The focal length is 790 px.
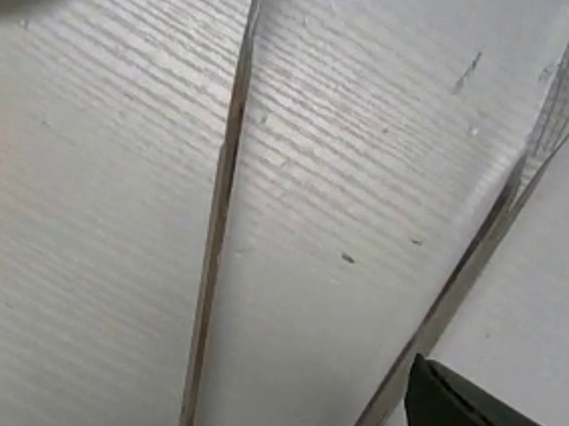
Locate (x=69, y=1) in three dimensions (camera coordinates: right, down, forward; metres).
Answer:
(-0.068, -0.067, 0.252)

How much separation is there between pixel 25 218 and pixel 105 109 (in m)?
0.043

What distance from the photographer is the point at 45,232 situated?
0.820ft

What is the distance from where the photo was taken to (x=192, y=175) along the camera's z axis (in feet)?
0.826

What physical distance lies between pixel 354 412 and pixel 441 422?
0.126 m

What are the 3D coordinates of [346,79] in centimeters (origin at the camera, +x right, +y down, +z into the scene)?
(1.9, -4.1, 25.4)

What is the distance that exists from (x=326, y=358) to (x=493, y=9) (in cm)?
12.1

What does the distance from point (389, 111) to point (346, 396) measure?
3.60 inches

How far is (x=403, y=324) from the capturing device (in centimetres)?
25.3

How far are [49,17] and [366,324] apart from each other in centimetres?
14.1

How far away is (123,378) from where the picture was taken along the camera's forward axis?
250 millimetres

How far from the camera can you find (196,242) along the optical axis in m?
0.251

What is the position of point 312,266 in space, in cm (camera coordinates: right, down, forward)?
(0.9, 1.7, 25.2)

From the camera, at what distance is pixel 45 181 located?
0.821 feet

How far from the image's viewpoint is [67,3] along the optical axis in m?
0.252

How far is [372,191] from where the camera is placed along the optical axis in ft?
0.832

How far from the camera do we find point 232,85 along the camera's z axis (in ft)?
0.830

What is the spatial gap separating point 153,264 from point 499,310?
0.111 meters
